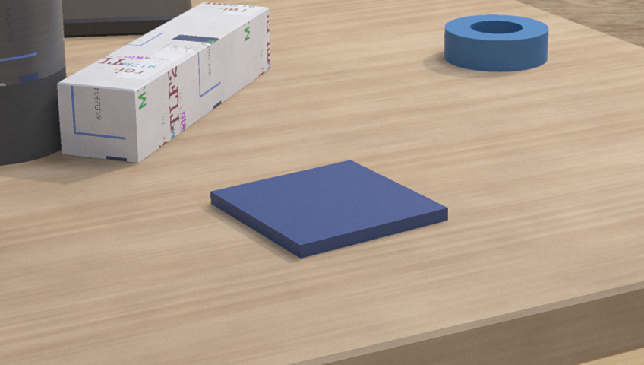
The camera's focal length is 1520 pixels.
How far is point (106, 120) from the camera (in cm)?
73.9
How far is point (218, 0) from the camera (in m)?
1.06
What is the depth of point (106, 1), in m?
1.01
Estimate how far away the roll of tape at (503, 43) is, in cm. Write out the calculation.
Actual span ≈ 6.1 cm
Endpoints: (444, 43), (547, 43)
Apparent span = 547 - 444 = 103 px
Depth = focal length · actual span / apparent span = 1520 · 6.1 / 103 = 90.0 cm
